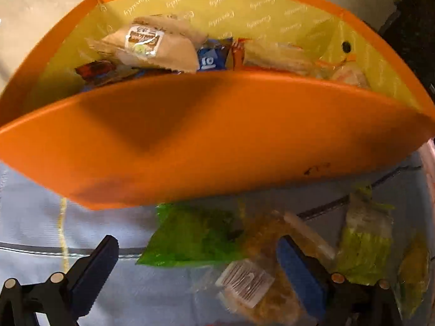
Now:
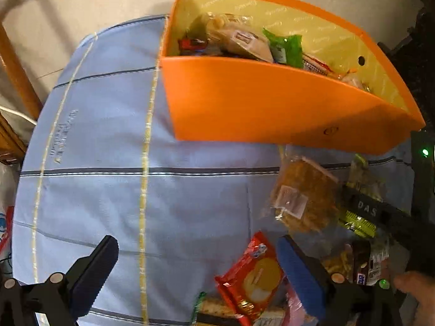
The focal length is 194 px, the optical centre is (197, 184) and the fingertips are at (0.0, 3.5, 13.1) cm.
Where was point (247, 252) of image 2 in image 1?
out of view
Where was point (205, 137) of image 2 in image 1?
[123, 203]
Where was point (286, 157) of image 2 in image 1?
[247, 215]
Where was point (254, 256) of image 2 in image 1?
out of view
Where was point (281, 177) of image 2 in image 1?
[237, 249]
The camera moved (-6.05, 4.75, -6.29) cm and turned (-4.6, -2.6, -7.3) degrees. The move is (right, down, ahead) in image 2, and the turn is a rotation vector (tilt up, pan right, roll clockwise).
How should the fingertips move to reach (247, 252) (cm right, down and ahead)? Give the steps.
Same point in image 1: out of view, so can't triangulate
Estimated depth ≈ 16.9 cm
Right of the camera ≈ 4.6 cm
Down from the camera ≈ 6.4 cm
Offset = (right, down, depth) - fingertips = (4.6, 6.4, 16.9) - (0.0, 3.5, 13.1) = (4.6, 2.9, 3.8) cm
Would closing now pinch that exact spot? no
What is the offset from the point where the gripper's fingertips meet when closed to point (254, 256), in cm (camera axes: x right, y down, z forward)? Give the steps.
Same point in image 1: out of view, so can't triangulate
Estimated depth ≈ 16.3 cm
Right of the camera ≈ 5.2 cm
Down from the camera ≈ 6.7 cm
Offset = (right, down, depth) - fingertips = (5.2, 6.7, 16.3) - (0.0, 3.5, 13.1) = (5.2, 3.2, 3.2) cm
Would closing now pinch that exact spot? no
